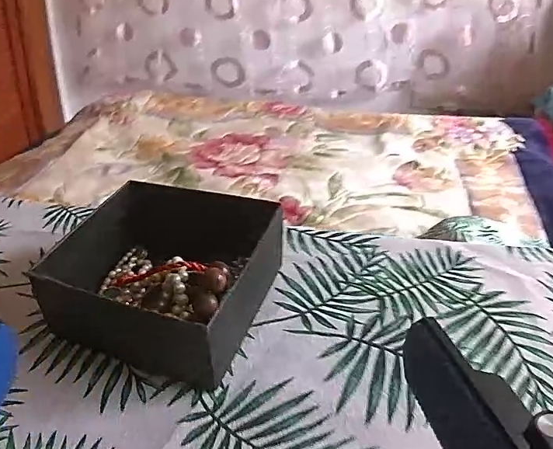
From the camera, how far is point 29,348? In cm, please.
28.7

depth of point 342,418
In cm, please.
25.0

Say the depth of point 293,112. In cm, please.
142.4

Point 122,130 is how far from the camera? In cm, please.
126.9

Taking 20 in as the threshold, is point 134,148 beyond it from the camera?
yes

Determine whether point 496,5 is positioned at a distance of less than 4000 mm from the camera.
yes

